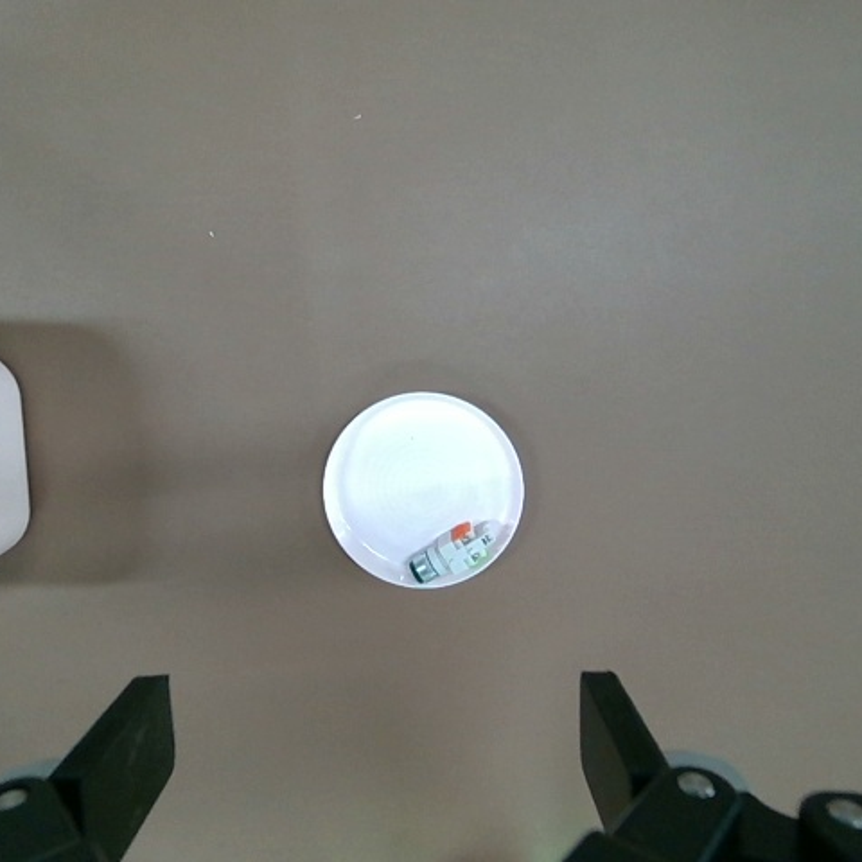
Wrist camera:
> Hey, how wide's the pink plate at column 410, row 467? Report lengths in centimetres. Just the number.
18.6
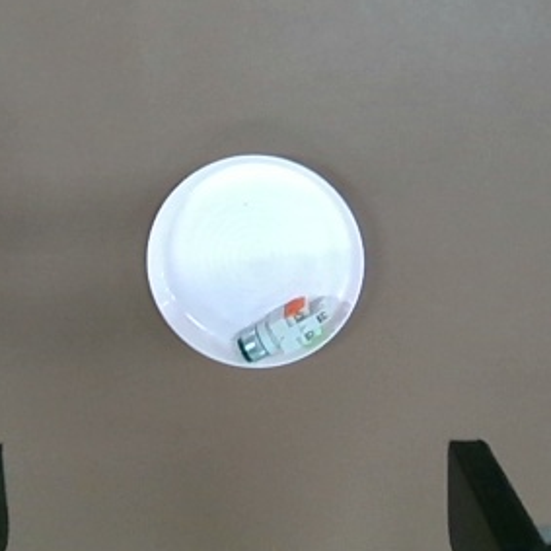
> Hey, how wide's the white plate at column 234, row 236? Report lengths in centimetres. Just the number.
18.6
